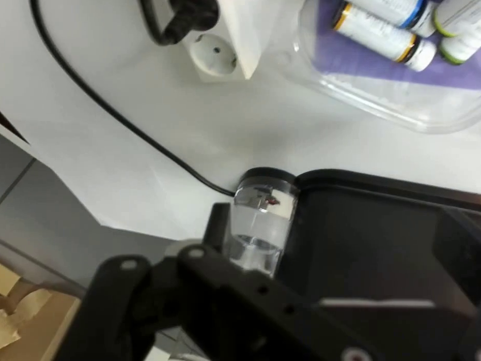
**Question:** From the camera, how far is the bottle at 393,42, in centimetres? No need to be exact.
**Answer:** The camera is 27 cm from the bottle at 393,42.

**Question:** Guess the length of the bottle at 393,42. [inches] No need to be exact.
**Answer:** About 3 in, I think.

